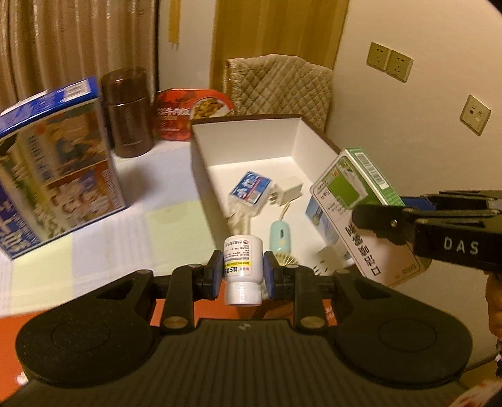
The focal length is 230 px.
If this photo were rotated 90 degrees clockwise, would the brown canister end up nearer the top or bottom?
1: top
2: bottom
1
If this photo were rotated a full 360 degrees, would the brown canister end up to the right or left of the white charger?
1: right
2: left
2
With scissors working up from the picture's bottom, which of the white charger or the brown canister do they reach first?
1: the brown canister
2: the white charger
2
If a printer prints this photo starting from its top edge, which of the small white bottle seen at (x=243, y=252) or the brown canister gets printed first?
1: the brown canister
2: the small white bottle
1
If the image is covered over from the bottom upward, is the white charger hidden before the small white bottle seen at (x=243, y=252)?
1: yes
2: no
2
